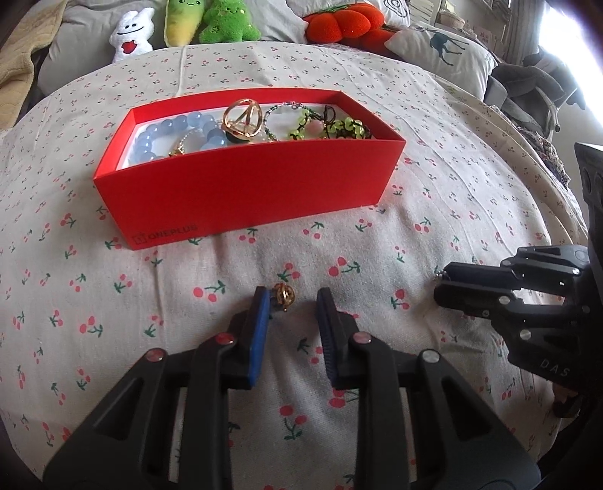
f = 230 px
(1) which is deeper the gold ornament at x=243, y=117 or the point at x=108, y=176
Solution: The gold ornament at x=243, y=117.
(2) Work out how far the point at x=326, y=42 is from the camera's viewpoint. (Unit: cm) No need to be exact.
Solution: Around 59cm.
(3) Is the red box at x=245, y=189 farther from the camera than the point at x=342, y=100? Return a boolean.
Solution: False
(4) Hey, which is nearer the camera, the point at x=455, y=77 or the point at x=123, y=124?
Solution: The point at x=123, y=124.
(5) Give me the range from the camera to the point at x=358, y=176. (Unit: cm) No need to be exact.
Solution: Around 14cm.
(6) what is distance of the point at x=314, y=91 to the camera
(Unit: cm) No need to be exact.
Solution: Around 17cm.
